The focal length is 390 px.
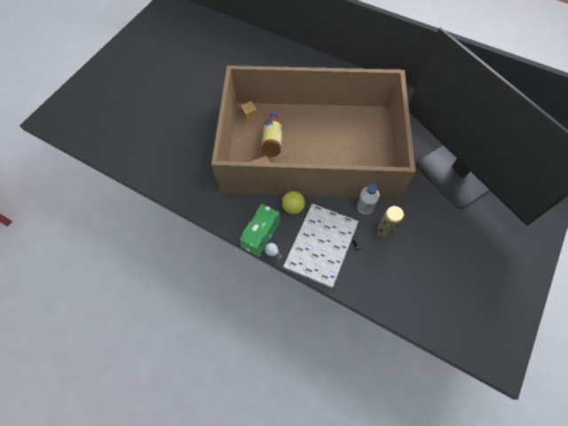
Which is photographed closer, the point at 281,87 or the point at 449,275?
the point at 449,275

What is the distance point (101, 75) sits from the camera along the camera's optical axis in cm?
155.4

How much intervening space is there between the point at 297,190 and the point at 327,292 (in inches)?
13.43

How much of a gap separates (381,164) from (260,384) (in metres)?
1.18

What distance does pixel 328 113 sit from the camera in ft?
4.74

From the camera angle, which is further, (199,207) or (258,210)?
(199,207)

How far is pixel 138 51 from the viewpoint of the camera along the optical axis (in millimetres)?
1611

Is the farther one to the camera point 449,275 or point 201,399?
point 201,399

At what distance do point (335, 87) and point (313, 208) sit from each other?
17.82 inches

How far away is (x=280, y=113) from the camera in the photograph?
1.45 m

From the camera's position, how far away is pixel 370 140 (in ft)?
4.56

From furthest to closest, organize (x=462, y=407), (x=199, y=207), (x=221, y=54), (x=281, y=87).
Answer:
(x=462, y=407)
(x=221, y=54)
(x=281, y=87)
(x=199, y=207)

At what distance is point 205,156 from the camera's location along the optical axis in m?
1.38

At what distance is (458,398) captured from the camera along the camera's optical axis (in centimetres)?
179.7

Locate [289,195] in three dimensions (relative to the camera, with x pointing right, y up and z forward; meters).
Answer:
(0.018, 0.055, 1.228)

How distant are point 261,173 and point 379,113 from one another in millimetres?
551

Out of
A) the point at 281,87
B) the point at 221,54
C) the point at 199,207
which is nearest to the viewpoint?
the point at 199,207

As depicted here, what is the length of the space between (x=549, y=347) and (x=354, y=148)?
145.1 cm

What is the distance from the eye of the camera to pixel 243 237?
1161 mm

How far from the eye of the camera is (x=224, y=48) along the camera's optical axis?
1.61m

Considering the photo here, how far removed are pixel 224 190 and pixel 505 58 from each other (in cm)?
98.3

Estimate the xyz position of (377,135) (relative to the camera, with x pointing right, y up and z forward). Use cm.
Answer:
(33.6, 27.9, 139.8)

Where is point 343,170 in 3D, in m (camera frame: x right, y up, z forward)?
(0.177, 0.125, 1.152)
